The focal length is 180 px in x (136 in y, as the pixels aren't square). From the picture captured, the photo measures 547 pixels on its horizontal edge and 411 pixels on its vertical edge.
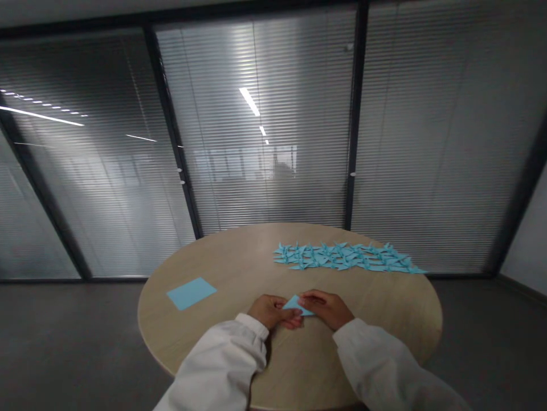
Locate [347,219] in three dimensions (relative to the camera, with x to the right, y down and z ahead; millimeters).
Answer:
(527, 128, 1326)

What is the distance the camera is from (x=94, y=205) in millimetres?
1463

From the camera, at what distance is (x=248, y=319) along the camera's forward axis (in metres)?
0.32

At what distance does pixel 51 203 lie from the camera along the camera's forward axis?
140.3cm

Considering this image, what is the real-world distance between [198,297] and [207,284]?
5.2cm

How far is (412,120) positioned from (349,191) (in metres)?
0.66

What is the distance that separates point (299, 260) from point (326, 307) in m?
0.27

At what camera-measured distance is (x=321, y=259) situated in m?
0.62

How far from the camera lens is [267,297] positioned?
37.1cm

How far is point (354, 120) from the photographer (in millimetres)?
1077

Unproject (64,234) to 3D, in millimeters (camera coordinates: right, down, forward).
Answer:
(-1752, 320, 1470)

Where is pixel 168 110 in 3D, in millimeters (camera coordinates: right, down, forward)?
(-635, -762, 1089)

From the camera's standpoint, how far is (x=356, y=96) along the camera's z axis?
102.1 cm

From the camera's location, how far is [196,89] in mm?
2614

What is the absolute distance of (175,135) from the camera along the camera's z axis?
1152 mm
